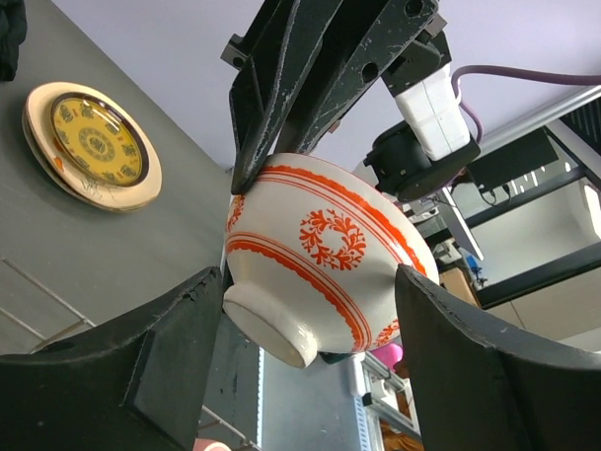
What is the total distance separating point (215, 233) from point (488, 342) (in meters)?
0.704

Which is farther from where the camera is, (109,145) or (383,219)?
(109,145)

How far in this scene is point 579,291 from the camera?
3994 mm

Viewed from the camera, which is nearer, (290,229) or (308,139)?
(290,229)

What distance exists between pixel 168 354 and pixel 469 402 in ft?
0.227

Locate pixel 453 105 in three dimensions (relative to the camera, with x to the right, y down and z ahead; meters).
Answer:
(0.145, -0.114, 0.362)

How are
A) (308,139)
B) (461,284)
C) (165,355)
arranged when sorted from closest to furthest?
1. (165,355)
2. (308,139)
3. (461,284)

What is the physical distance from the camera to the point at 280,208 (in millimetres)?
151

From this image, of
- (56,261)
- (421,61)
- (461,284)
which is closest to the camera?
(421,61)

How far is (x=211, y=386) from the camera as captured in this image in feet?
1.824

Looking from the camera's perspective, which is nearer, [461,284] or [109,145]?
[109,145]

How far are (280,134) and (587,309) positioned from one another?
4.868m

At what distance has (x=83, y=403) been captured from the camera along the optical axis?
0.060m

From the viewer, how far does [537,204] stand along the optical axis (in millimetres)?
4268

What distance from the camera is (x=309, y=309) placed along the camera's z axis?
0.148 metres

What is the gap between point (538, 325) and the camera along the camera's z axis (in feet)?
13.434

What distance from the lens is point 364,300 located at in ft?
0.472

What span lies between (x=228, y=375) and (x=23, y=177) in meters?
0.387

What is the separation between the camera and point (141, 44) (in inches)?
28.65

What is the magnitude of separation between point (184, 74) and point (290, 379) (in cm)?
63.6

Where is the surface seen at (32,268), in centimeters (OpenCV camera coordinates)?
(-29.1, 4.7, 41.6)

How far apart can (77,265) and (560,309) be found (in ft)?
15.624

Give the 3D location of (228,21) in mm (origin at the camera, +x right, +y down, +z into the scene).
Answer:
(-135, -382, 716)
